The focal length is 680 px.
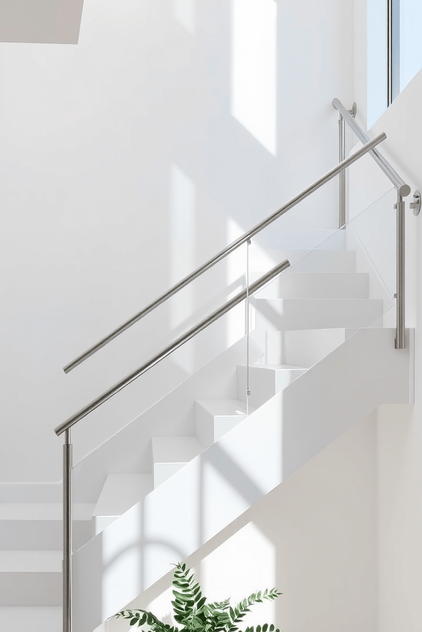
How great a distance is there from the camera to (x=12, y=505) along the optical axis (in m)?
4.22

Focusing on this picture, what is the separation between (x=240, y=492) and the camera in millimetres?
2962

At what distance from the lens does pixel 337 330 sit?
3.11 m

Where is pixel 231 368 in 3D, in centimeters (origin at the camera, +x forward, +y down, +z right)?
(385, 30, 12)

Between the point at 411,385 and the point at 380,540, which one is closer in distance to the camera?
the point at 411,385

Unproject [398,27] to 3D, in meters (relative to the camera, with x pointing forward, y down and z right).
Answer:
(4.00, -1.68, 1.09)

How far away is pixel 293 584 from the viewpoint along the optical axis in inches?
146

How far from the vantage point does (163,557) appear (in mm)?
2940

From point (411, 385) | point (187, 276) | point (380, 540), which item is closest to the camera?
point (411, 385)

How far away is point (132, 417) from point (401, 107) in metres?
2.43

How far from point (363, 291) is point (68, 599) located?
1892 mm

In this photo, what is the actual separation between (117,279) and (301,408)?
1863 mm

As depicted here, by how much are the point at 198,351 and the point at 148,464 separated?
32.3 inches

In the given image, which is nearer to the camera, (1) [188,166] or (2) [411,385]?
(2) [411,385]

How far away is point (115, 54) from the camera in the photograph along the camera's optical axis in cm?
453

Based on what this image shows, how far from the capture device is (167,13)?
180 inches

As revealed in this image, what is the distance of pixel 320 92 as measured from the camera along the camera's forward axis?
4690 millimetres

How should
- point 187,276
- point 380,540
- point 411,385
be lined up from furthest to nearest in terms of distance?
point 187,276
point 380,540
point 411,385

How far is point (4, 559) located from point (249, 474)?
1567 mm

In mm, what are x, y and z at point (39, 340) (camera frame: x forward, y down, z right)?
(4364, 157, -1106)

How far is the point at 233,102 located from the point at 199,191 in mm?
652

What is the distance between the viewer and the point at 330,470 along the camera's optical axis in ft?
12.4
